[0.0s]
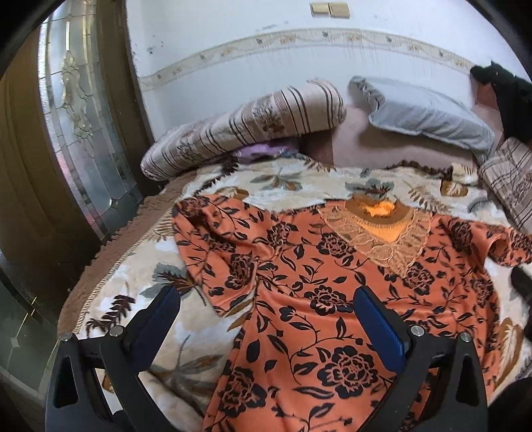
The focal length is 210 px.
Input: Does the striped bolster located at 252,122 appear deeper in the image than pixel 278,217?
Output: yes
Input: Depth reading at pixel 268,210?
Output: about 50 centimetres
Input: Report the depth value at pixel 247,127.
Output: about 54 centimetres
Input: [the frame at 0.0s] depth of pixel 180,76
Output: about 79 centimetres
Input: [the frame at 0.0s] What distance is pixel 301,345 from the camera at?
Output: about 23 centimetres
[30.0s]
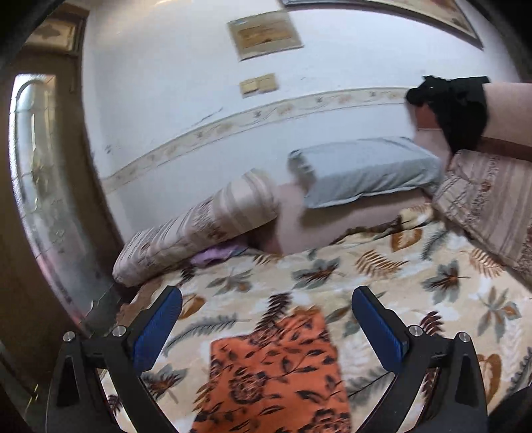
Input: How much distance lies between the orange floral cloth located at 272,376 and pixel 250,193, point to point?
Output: about 47 centimetres
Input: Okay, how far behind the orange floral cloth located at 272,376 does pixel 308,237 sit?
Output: about 44 centimetres
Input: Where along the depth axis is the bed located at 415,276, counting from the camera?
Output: about 42 centimetres
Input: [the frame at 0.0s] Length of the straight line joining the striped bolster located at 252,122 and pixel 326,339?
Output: about 55 centimetres
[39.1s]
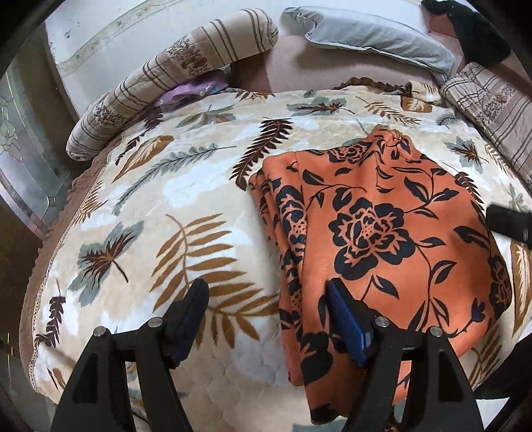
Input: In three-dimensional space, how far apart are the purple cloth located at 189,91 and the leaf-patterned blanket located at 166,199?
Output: about 36 centimetres
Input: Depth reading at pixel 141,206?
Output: about 28 centimetres
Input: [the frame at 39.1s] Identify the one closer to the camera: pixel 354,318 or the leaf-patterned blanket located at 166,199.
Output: pixel 354,318
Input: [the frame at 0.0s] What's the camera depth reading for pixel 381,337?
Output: about 7 centimetres
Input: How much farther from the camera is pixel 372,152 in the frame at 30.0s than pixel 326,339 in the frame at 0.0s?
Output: 43 centimetres
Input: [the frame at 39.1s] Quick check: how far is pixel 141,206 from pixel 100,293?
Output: about 15 centimetres
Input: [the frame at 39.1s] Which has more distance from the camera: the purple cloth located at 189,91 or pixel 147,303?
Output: the purple cloth located at 189,91
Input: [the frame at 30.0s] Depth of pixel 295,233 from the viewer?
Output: about 72 centimetres
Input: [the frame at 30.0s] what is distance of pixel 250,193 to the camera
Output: about 59 centimetres
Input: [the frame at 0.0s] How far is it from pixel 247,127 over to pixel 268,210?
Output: about 26 centimetres
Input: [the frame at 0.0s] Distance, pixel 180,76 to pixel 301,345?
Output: about 122 centimetres
